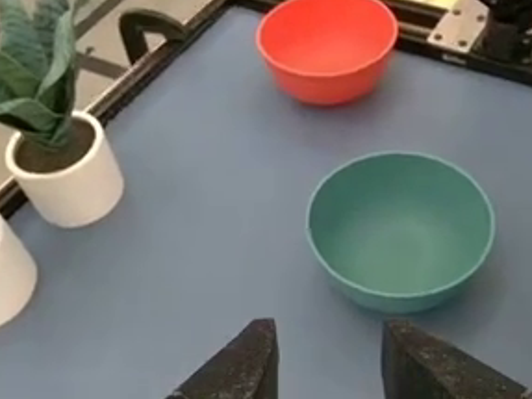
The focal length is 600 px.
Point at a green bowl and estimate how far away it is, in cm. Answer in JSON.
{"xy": [403, 218], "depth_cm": 55.2}
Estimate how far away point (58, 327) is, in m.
0.539
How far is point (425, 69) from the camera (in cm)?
70.9
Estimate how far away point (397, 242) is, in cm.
55.0
